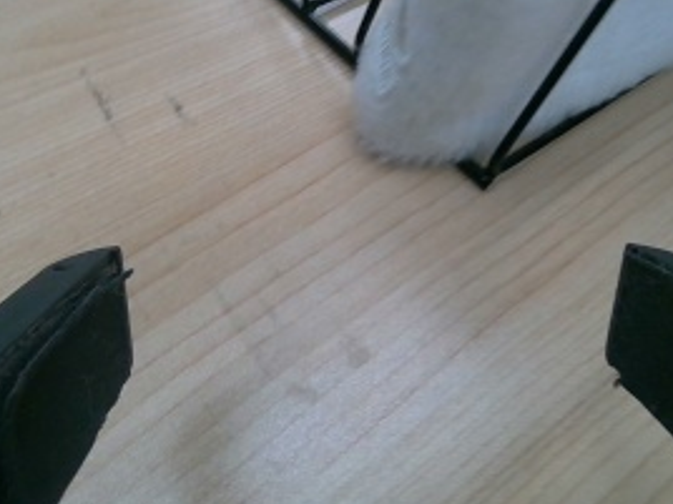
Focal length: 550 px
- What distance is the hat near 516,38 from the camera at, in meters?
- 0.122 meters.
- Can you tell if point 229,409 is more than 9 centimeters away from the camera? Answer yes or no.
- Yes.
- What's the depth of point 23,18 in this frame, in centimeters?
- 20.5 centimeters.
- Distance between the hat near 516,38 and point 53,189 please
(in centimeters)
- 13.8 centimeters.
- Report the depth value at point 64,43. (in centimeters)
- 19.7 centimeters.
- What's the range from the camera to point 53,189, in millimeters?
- 165 millimeters.
